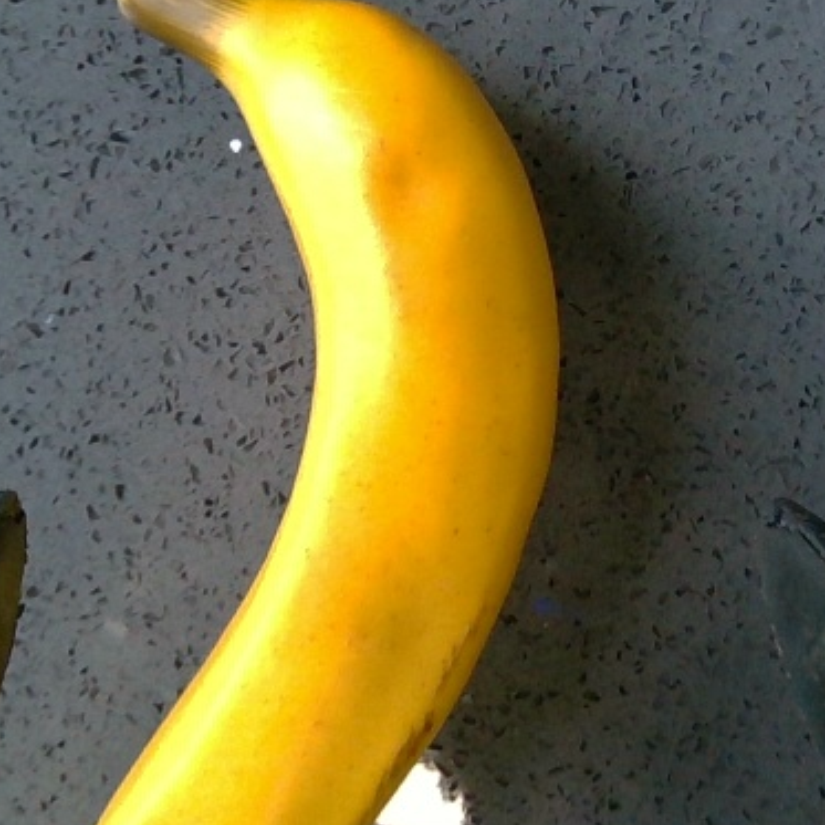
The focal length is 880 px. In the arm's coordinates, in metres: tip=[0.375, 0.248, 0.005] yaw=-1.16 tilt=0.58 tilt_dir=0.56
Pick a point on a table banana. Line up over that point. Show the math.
Table banana: pixel (341, 666)
Where the gripper would land: (391, 488)
Offset right in the image ≈ -0.008 m
Offset up in the image ≈ -0.027 m
Image right, in the arm's axes = (cos(yaw), sin(yaw)) = (cos(-1.16), sin(-1.16)) = (0.399, -0.917)
Image up, in the arm's axes = (-sin(yaw), cos(yaw)) = (0.917, 0.399)
Move = offset right × image right + offset up × image up = -0.008 × (0.399, -0.917) + (-0.027) × (0.917, 0.399) = (-0.028, -0.003) m
New position = tip + move = (0.375, 0.248) + (-0.028, -0.003) = (0.347, 0.245) m
Length of the move = √((-0.028)² + (-0.003)²) = 0.028 m
Lined up before moving (within 0.02 m)? 0.028 ≥ 0.02, so no
